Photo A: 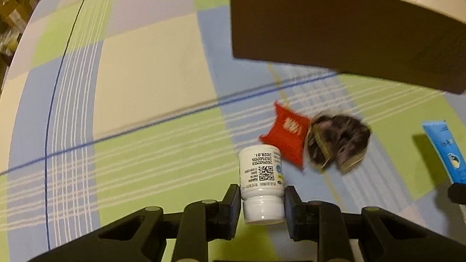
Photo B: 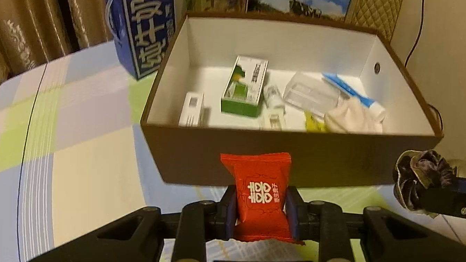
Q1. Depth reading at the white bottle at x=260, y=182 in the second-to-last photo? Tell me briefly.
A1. Estimated at 14.3 centimeters.

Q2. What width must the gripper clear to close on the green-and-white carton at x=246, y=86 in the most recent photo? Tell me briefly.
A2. Maybe 5.5 centimeters.

